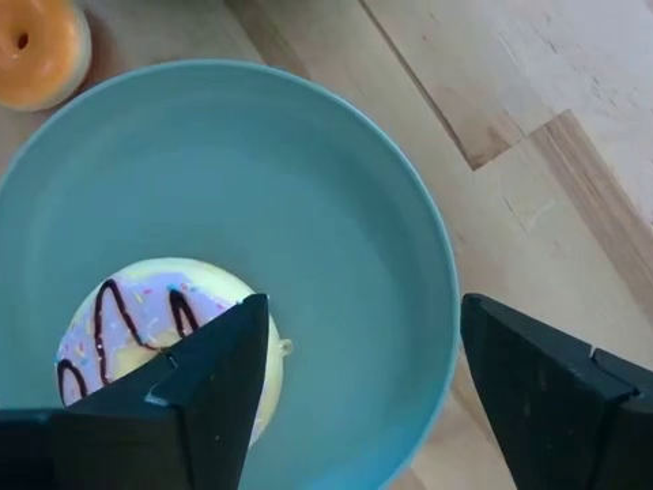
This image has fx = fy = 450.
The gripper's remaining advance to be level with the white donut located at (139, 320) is 1.6 inches.
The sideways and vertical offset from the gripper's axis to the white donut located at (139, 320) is 3.1 inches left and 0.9 inches down.
